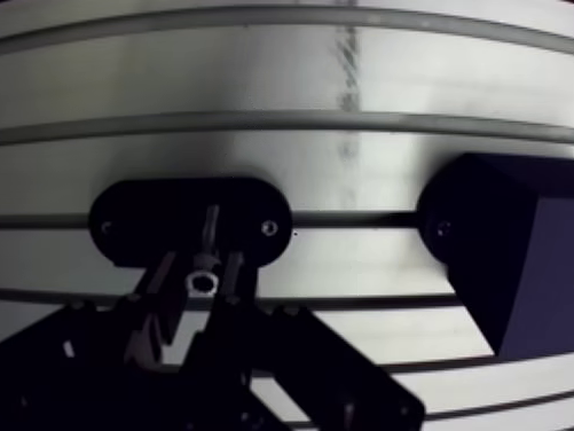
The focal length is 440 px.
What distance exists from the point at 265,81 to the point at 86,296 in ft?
0.53

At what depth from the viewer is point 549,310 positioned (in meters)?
0.16

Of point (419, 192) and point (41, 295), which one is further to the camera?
point (41, 295)

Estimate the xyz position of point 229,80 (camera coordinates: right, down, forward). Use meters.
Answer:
(-0.026, -0.062, 0.195)

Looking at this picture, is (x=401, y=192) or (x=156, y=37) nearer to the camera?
(x=156, y=37)

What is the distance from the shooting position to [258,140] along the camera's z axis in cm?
20.6

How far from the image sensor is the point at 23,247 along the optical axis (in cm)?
22.4

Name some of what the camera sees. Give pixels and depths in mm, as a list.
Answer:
- dark blue block (534, 247): 150 mm

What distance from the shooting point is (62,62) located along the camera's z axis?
188 mm

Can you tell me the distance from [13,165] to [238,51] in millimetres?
138

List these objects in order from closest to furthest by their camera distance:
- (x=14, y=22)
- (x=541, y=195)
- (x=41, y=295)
1. (x=541, y=195)
2. (x=14, y=22)
3. (x=41, y=295)

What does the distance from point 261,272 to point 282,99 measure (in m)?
0.09

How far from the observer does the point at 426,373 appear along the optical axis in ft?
0.85

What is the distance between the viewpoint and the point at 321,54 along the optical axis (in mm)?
191

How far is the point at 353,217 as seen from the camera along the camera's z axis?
227 mm

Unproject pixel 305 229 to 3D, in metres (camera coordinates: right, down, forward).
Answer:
(0.009, 0.007, 0.223)

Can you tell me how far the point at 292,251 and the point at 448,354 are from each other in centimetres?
12.4

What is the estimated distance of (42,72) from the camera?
0.19 metres
